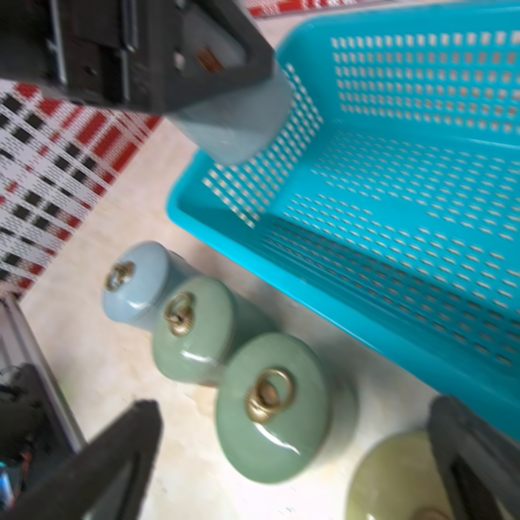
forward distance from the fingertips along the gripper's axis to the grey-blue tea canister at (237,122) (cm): 12.8
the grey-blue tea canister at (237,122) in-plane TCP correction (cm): 3.3 left, then 7.7 up
